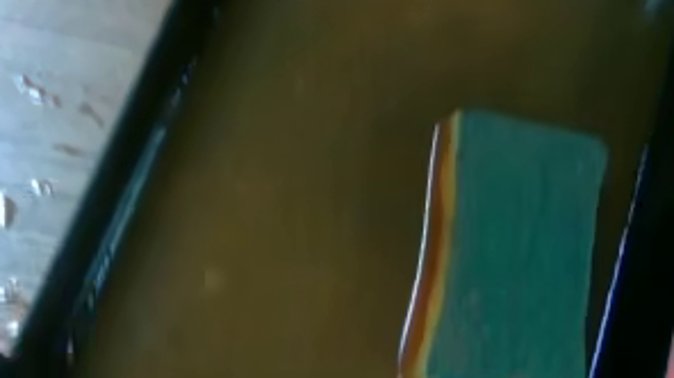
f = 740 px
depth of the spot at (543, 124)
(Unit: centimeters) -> About 28.0 cm.
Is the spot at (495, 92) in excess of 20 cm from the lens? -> yep
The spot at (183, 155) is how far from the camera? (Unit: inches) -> 10.2 in.
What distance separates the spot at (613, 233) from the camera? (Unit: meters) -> Somewhere near 0.277 m.
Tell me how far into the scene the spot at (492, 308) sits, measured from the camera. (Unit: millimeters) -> It's roughly 242 mm from the lens.
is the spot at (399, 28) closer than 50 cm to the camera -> yep
